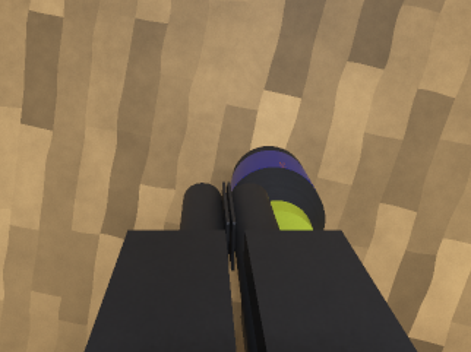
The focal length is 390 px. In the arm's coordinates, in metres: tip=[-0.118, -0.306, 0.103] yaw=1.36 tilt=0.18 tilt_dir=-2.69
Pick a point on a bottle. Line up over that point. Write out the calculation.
Bottle: pixel (283, 187)
Spot straight below the gripper: (236, 145)
Error right in the image ~ 0.023 m
Error up in the image ~ -0.005 m
Image right, in the arm's axes = (cos(yaw), sin(yaw)) = (cos(1.36), sin(1.36)) = (0.209, 0.978)
Image up, in the arm's axes = (-sin(yaw), cos(yaw)) = (-0.978, 0.209)
Move = error right * image right + error up * image up = 0.023 * (0.209, 0.978) + (-0.005) * (-0.978, 0.209) = (0.010, 0.021) m
New position = tip + move = (-0.118, -0.306) + (0.010, 0.021) = (-0.108, -0.285) m
Distance to move = sqrt(0.010**2 + 0.021**2) = 0.023 m
Lined up before moving (within 0.02 m)? 0.023 >= 0.02, so no
